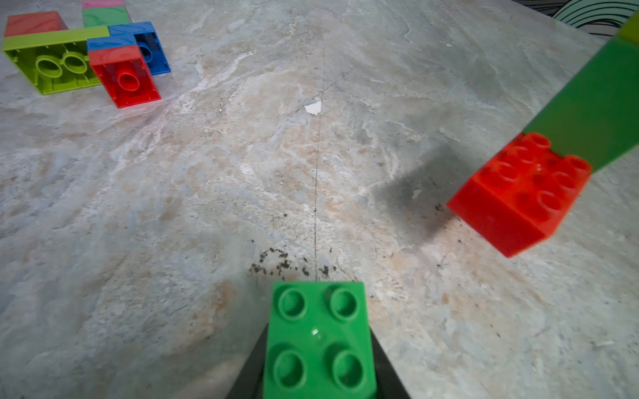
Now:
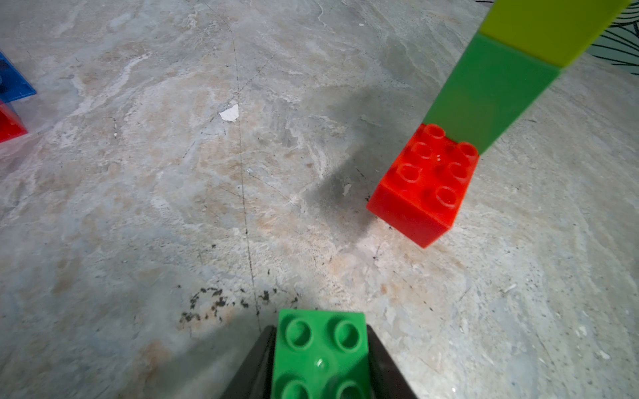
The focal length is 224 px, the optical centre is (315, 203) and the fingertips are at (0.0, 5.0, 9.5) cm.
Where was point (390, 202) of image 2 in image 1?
[477, 201]
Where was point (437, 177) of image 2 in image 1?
[537, 185]
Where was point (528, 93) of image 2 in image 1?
out of view
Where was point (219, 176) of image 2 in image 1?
[297, 157]
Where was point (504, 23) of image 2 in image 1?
out of view
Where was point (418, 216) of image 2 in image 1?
[510, 219]
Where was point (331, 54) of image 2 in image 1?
[414, 69]
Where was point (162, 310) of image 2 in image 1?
[236, 256]
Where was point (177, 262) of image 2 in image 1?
[253, 221]
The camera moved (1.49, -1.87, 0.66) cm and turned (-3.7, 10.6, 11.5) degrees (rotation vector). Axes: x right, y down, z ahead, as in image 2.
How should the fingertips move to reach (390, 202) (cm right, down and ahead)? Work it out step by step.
In image 1: (477, 201)
Lens distortion: small
With the camera's turn undone = (477, 201) rotated by (3.7, -10.6, -11.5) degrees = (417, 162)
Parallax in y = 162 - 202 = -40 px
Pixels from centre = 162 - 203 = -41 px
Depth = (focal length * move down - pixels from centre * move ahead) / parallax = (224 * (-1.87) - (-41) * 0.66) / (-40) = (-418.88 - (-27.06)) / (-40) = -391.82 / (-40) = 9.8 cm
Right of the camera = (x - centre x) * depth / focal length = (390 - 315) * 9.8 / 224 = 3.3 cm
Down from the camera = (y - centre y) * depth / focal length = (202 - 203) * 9.8 / 224 = 0.0 cm
From the fingertips = (right, down, depth) - fingertips = (3.3, 0.0, 9.8) - (0.0, 5.0, 9.5) = (3.3, -5.0, 0.3) cm
If I closed now, would that point be between the fingertips? no
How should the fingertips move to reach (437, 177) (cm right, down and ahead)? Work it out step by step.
In image 1: (537, 185)
Lens distortion: small
With the camera's turn undone = (537, 185) rotated by (3.7, -10.6, -11.5) degrees = (461, 139)
Parallax in y = 139 - 177 = -38 px
Pixels from centre = 139 - 203 = -64 px
Depth = (focal length * move down - pixels from centre * move ahead) / parallax = (224 * (-1.87) - (-64) * 0.66) / (-38) = (-418.88 - (-42.24)) / (-38) = -376.64 / (-38) = 9.9 cm
Right of the camera = (x - centre x) * depth / focal length = (437 - 315) * 9.9 / 224 = 5.4 cm
Down from the camera = (y - centre y) * depth / focal length = (177 - 203) * 9.9 / 224 = -1.1 cm
From the fingertips = (right, down, depth) - fingertips = (5.4, -1.1, 9.9) - (0.0, 5.0, 9.5) = (5.4, -6.1, 0.4) cm
If I closed now, would that point be between the fingertips? no
